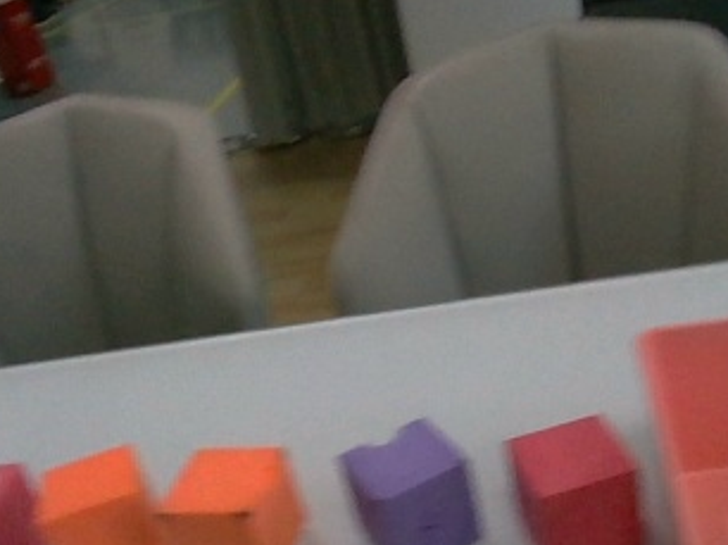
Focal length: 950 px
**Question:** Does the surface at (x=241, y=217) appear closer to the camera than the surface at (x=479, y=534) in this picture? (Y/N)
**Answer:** N

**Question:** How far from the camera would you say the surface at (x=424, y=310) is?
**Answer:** 846 millimetres

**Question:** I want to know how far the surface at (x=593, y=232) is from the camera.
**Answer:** 1023 millimetres

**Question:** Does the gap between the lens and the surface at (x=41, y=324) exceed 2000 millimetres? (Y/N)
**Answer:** N

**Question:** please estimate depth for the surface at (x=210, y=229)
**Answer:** 1029 millimetres

